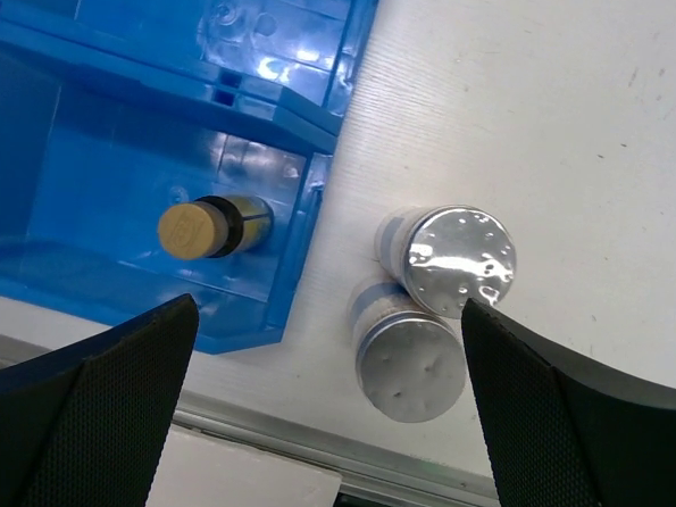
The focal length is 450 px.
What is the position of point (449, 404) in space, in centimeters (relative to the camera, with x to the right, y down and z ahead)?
(5.8, 7.9, 23.0)

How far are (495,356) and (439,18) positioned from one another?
32.4cm

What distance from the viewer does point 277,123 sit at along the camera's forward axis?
25.5 centimetres

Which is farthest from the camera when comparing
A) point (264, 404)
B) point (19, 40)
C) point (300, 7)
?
point (264, 404)

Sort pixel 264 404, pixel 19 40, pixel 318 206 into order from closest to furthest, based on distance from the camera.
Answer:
1. pixel 19 40
2. pixel 318 206
3. pixel 264 404

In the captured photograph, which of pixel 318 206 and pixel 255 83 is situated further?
pixel 318 206

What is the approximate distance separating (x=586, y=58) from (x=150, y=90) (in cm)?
33.5

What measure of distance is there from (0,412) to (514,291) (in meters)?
0.368

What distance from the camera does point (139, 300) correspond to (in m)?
0.289

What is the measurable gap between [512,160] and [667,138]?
13.4 centimetres

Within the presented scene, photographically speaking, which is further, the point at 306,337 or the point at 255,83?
the point at 306,337

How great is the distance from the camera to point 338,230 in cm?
36.9

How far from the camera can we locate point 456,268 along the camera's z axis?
222 millimetres

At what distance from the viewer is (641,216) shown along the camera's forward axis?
37.1 cm

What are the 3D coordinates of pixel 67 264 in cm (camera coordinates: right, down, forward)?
(-19.7, 0.8, 32.6)

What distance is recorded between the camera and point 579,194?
0.369 metres

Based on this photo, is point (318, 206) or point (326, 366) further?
point (326, 366)

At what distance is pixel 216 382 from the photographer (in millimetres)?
379

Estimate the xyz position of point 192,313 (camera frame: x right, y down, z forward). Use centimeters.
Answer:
(-4.9, 2.0, 15.0)

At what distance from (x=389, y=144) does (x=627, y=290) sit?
24.2cm

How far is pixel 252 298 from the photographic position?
369mm

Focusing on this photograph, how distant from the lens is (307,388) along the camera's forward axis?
0.381 metres

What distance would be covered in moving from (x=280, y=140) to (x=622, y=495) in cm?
28.4
